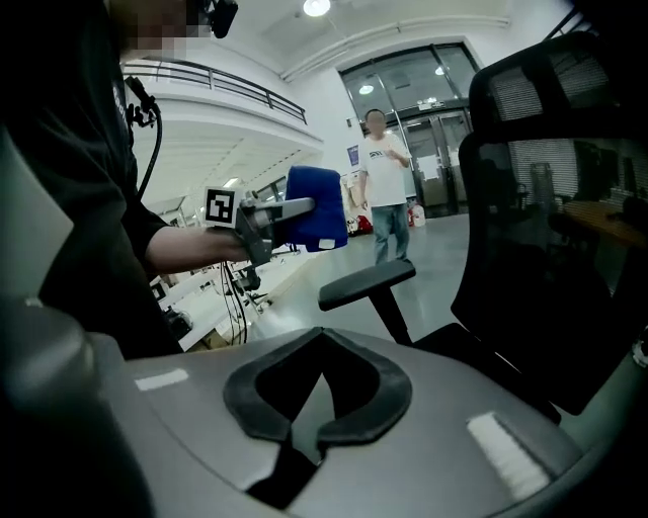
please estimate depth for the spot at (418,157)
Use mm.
Roughly 2861 mm from the viewpoint.
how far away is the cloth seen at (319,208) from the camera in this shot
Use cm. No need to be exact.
Around 27 cm.
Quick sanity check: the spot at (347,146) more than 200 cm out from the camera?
yes
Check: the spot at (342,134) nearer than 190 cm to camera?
no
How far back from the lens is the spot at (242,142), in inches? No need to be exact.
Looks like 86 in.
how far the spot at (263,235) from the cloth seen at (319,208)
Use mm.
They're about 111 mm apart.
